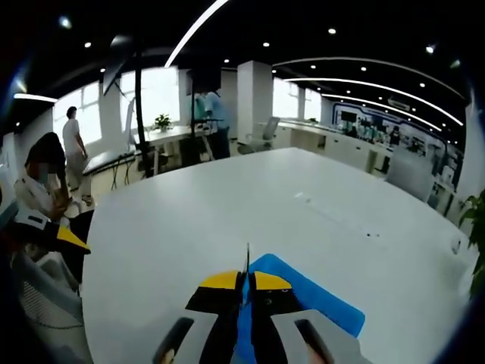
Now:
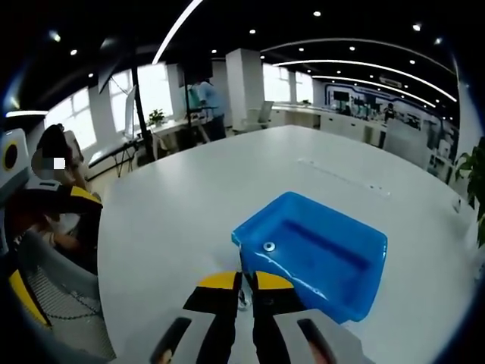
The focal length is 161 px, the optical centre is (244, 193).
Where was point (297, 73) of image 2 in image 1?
[307, 90]
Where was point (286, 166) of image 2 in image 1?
[281, 203]
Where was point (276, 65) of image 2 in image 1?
[287, 80]
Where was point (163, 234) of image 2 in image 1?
[144, 271]
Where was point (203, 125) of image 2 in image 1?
[207, 136]
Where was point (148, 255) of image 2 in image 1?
[130, 290]
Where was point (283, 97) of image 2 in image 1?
[290, 113]
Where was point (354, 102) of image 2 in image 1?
[361, 123]
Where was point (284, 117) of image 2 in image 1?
[290, 134]
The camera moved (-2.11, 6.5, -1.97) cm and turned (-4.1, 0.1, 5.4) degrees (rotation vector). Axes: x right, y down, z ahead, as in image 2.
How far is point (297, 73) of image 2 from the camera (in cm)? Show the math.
Same point in image 1: (307, 90)
Lens distortion: too large to triangulate
Depth by eye ≈ 422.0 cm
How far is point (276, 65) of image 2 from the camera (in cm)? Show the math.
Same point in image 1: (287, 80)
Lens distortion: too large to triangulate
Depth by eye ≈ 372.5 cm
